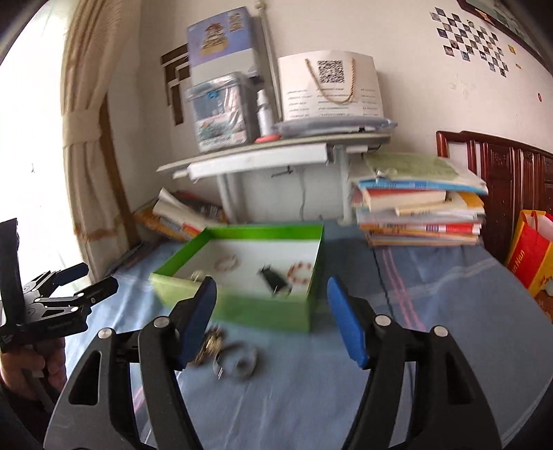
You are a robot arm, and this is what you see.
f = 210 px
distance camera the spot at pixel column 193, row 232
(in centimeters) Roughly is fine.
58 cm.

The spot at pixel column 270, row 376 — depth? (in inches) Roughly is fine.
8 in.

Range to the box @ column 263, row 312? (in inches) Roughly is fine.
10 in.

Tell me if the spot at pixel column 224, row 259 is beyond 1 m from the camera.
No.

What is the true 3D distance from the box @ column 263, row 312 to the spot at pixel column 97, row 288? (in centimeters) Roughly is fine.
20 cm.

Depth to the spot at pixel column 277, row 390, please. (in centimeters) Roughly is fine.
19 cm.

